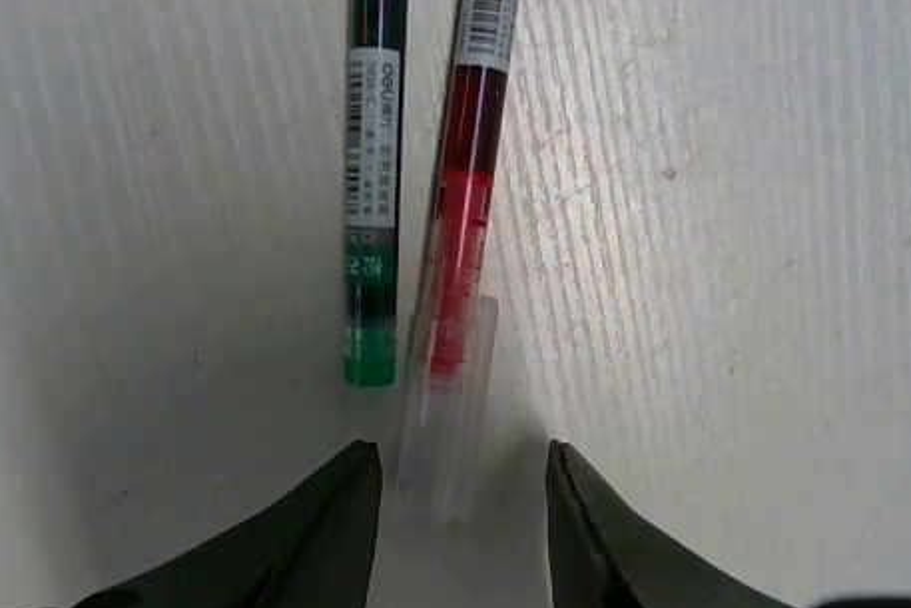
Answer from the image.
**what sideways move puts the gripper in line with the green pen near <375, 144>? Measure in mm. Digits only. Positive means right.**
-15

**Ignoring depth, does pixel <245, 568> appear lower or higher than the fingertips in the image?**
lower

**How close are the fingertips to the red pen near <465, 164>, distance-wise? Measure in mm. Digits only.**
55

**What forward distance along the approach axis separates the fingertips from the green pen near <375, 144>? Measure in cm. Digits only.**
3.5

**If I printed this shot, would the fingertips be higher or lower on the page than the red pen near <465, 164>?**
lower

